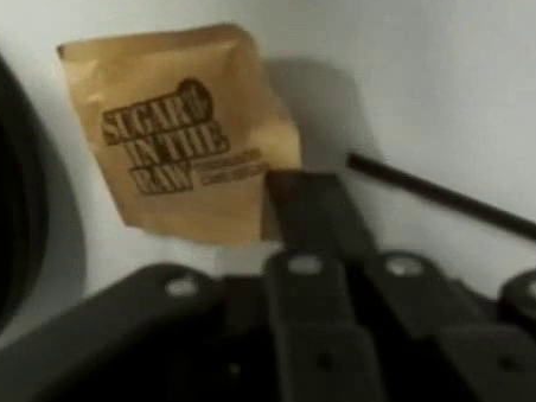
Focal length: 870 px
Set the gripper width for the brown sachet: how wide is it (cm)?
approx. 3.9 centimeters
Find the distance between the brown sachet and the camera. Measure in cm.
approx. 16.7 centimeters
